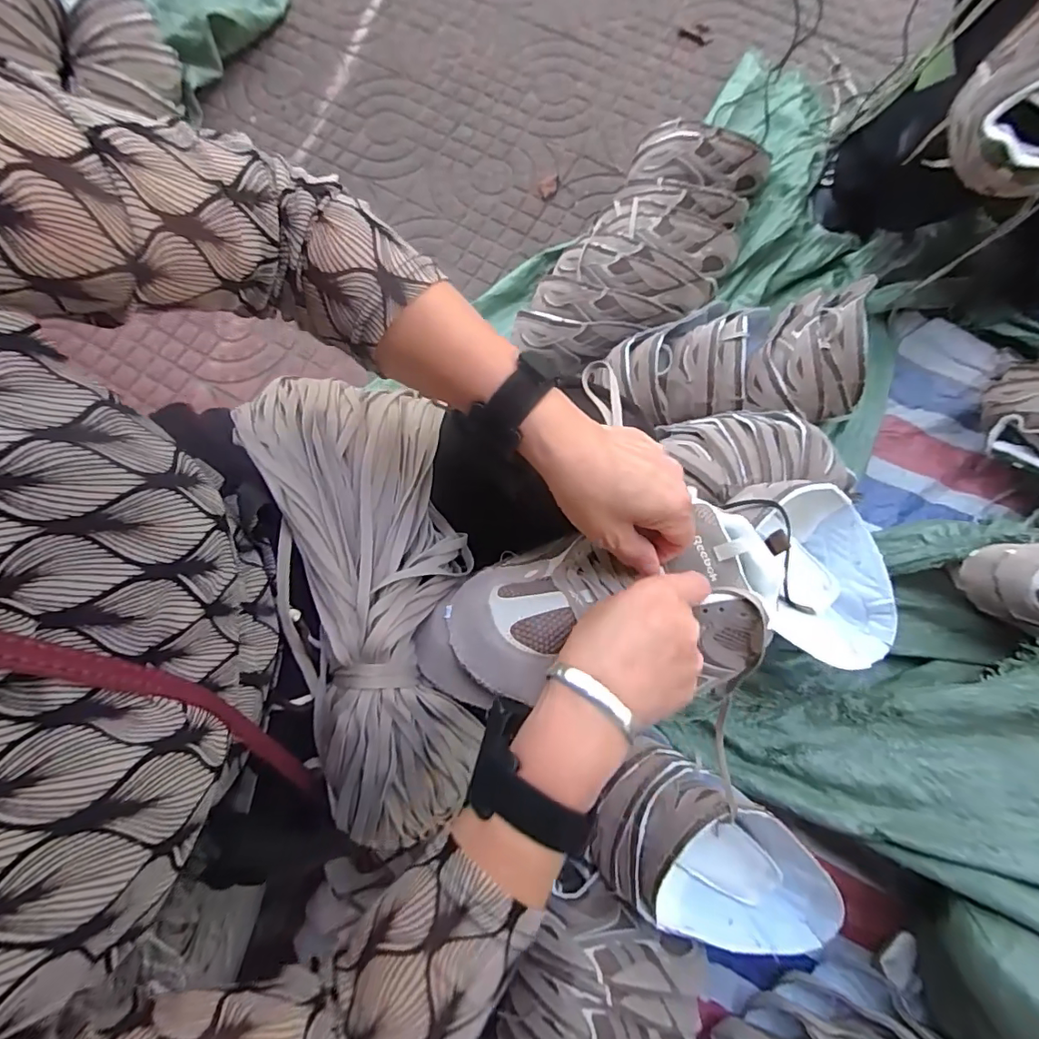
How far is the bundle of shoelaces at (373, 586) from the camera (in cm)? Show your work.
Endpoints: (308, 377), (424, 840)
True size ≈ 34.6 cm
Apparent size = √((424 - 308)² + (840 - 377)²) = 477 px
Focal length ≈ 530 px
Depth = focal length · true size / apparent size = 530 · 34.6 / 477 = 38.4 cm
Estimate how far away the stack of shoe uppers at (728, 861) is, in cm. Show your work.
Endpoints: (605, 786), (827, 943)
True size ≈ 30.8 cm
Apparent size = √((827 - 605)² + (943 - 786)²) = 272 px
Depth = focal length · true size / apparent size = 530 · 30.8 / 272 = 60.0 cm
